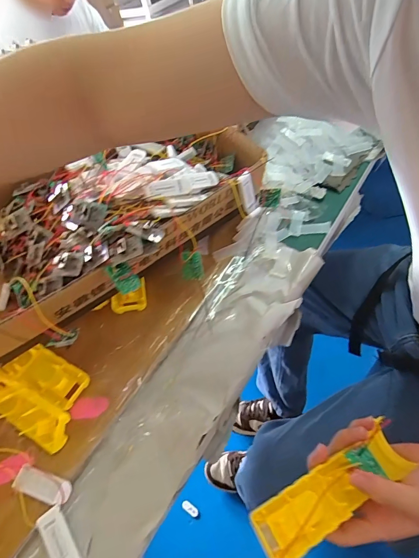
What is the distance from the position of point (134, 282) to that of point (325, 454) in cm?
24.6

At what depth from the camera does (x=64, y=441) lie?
34.6 cm

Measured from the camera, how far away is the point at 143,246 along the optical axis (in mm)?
354

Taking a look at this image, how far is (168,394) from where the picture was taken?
1.203ft

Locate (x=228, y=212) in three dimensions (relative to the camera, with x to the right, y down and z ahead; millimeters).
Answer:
(26, -94, 484)

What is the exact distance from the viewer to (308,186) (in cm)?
55.8

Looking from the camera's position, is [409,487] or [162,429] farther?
[162,429]

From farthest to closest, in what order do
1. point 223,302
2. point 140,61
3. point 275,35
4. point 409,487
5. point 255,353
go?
1. point 223,302
2. point 255,353
3. point 409,487
4. point 140,61
5. point 275,35

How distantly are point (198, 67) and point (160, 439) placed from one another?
326mm

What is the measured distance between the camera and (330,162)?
1.930ft

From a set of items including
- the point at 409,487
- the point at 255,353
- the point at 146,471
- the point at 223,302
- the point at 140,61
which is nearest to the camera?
the point at 140,61

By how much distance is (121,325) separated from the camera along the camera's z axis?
1.422 feet

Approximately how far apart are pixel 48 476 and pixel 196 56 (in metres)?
0.382

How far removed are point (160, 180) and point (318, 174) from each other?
303 mm

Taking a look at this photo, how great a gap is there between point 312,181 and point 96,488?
51.4cm

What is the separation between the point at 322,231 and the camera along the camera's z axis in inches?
19.75

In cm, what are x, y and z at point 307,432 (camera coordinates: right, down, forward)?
(14.7, 23.1, 51.6)

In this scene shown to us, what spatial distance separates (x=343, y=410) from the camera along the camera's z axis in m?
0.522

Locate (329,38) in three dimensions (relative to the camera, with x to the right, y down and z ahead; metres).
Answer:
(0.069, -0.139, 0.198)

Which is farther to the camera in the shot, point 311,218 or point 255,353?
point 311,218

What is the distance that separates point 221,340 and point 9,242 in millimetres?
273

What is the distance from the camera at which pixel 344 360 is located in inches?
34.60

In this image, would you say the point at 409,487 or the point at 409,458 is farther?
the point at 409,458
